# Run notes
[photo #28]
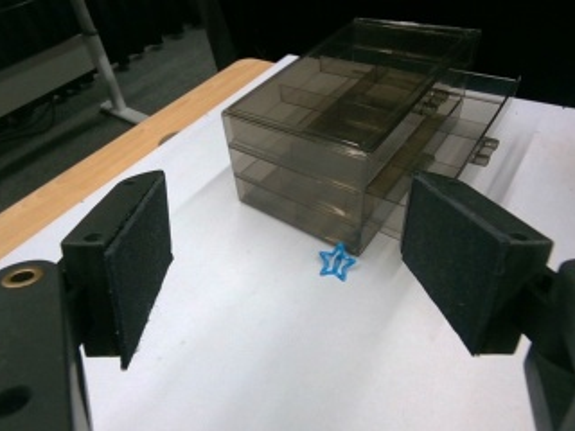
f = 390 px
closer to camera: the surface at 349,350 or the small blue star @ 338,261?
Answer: the surface at 349,350
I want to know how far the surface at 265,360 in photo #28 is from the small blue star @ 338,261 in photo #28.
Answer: about 10.3 centimetres
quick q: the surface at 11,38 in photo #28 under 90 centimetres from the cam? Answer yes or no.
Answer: no
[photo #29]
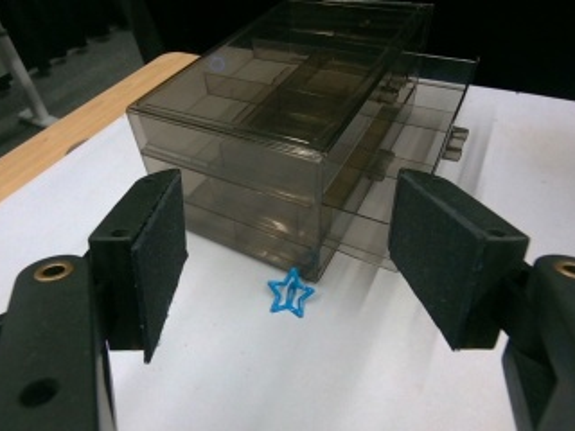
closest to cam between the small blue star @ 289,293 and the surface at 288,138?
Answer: the surface at 288,138
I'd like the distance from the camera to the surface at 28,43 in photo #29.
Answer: about 198.4 centimetres
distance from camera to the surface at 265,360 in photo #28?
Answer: about 27.8 centimetres
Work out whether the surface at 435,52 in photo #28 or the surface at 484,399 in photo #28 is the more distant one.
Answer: the surface at 435,52 in photo #28
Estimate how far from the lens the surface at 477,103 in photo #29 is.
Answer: about 42.0 centimetres
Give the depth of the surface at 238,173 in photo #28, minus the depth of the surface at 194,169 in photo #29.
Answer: 11.9 centimetres
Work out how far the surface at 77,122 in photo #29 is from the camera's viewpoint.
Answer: about 46.4 centimetres
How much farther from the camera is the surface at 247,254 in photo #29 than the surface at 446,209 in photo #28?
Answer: 20.6 centimetres
